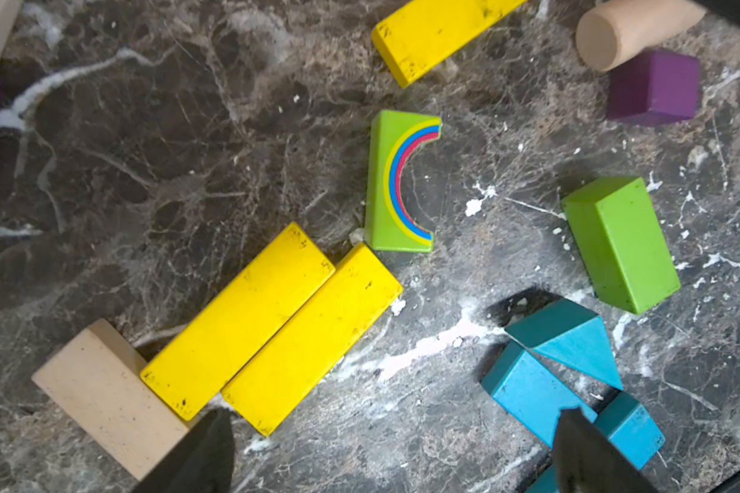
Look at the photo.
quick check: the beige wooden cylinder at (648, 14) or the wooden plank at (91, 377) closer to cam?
The wooden plank is closer to the camera.
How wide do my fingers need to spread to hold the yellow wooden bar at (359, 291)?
Looks like 0.029 m.
